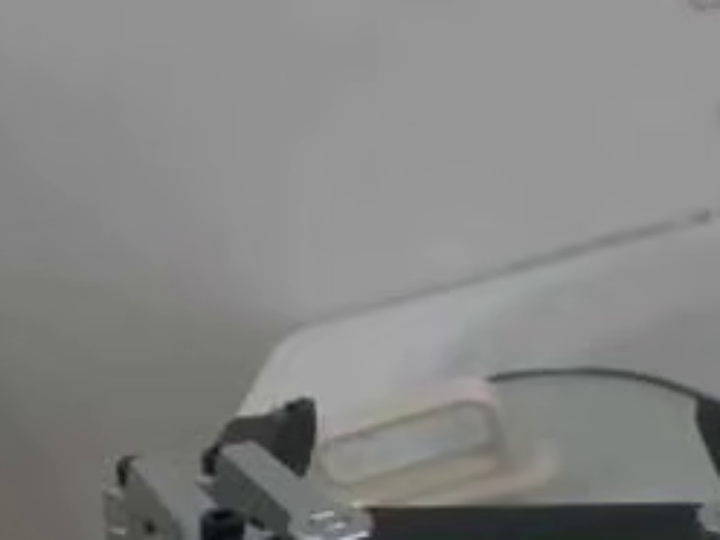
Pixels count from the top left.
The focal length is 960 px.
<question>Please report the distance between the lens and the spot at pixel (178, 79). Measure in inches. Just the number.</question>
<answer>28.0</answer>
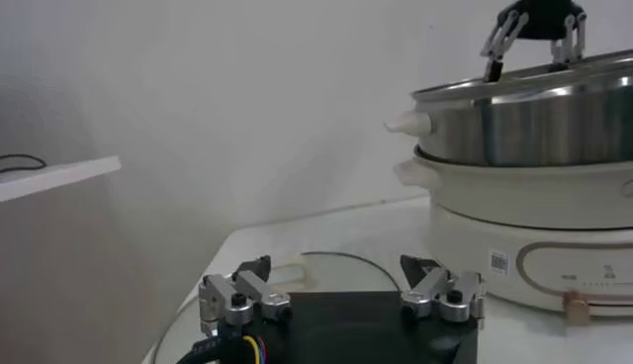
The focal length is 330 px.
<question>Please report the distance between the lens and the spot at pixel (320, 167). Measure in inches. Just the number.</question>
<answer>26.8</answer>
